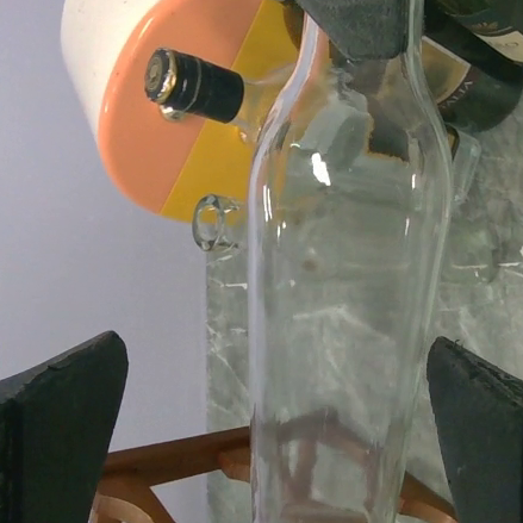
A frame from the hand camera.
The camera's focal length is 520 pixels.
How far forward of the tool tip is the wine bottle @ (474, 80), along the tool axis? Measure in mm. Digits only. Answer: 260
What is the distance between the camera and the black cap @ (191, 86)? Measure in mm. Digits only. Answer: 266
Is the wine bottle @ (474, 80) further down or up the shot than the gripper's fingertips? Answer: up
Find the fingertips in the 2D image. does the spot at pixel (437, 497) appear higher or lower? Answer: lower
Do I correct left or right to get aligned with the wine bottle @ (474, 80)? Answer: right
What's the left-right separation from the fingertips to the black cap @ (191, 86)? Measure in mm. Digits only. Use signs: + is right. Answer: -50
